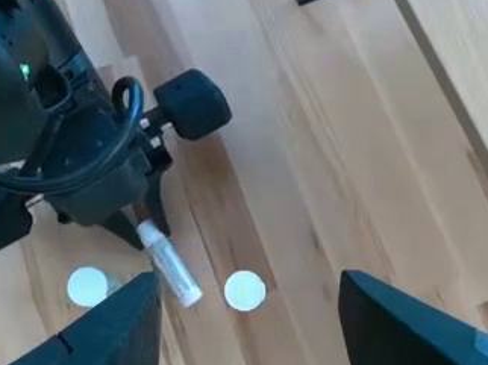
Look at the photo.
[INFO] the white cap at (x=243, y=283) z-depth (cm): 32.5
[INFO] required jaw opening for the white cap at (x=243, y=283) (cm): 2.7
